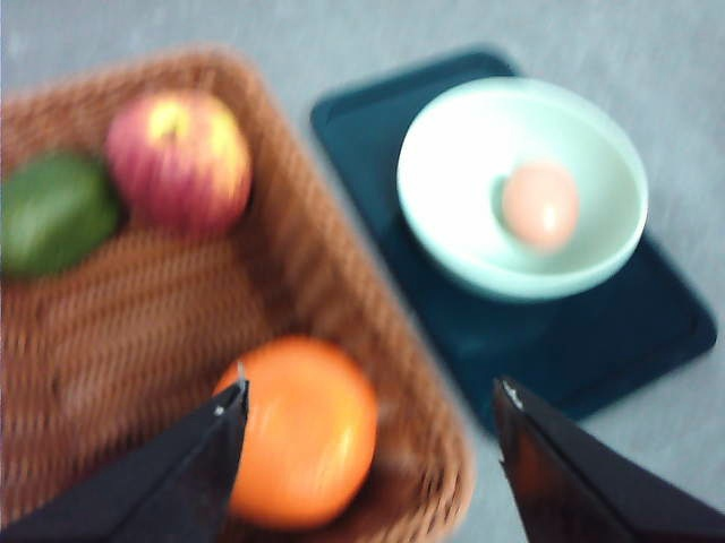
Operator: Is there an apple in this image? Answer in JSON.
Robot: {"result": true}
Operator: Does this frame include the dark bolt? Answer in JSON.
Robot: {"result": false}
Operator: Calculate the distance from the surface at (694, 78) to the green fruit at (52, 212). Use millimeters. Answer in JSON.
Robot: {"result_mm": 468}
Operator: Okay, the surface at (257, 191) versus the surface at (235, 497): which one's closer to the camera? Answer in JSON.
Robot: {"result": "surface at (235, 497)"}
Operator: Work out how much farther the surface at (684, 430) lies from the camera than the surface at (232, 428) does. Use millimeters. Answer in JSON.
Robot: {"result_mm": 183}
